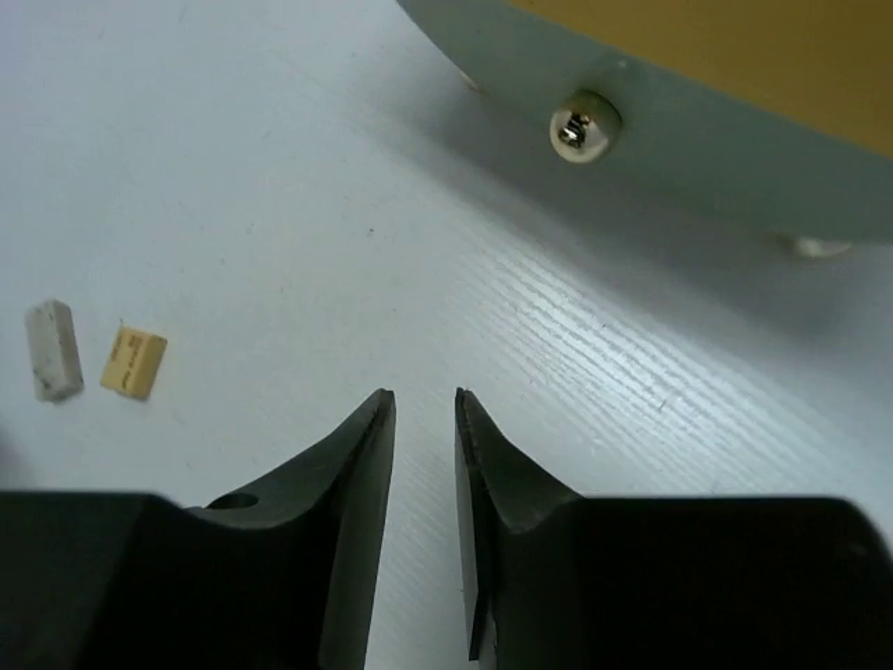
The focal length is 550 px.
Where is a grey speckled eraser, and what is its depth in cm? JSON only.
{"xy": [53, 359], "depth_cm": 29.1}
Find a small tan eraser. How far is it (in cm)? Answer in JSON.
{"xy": [134, 359], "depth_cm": 27.3}
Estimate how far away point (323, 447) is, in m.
0.102
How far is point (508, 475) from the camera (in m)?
0.091
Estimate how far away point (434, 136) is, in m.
0.264
